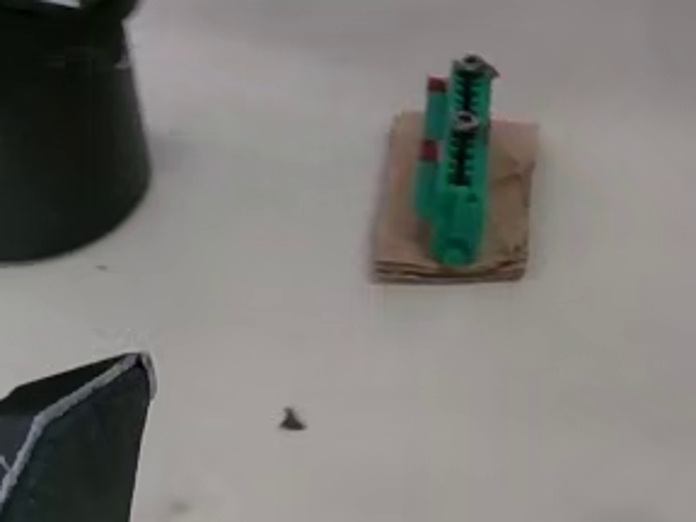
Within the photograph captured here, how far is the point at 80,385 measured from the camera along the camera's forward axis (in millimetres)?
89

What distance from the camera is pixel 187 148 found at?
203 millimetres

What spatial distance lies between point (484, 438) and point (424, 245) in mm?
43

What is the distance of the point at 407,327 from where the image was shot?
16.1cm

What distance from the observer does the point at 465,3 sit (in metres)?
0.249

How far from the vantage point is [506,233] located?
175mm

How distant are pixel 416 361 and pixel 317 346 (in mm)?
17

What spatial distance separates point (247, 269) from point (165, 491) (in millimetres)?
50

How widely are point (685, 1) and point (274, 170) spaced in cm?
12.5

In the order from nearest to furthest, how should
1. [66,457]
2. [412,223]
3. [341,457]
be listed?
[66,457], [341,457], [412,223]

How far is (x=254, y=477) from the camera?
0.452 feet

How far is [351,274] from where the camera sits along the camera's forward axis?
0.172 metres

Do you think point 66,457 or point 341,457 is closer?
point 66,457

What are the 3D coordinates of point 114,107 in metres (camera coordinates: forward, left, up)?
(0.170, 0.040, 0.026)

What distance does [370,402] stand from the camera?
5.84 inches

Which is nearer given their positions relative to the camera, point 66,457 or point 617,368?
point 66,457

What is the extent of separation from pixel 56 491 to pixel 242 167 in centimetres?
12.5

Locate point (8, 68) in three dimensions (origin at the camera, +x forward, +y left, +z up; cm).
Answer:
(14.9, 5.1, 2.9)

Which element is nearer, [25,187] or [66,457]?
[66,457]

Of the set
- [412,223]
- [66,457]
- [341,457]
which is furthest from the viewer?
[412,223]

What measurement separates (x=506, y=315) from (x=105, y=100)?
77mm

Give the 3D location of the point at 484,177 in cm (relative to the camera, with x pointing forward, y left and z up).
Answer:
(16.8, -2.4, 1.4)

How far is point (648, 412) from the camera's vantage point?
145 mm
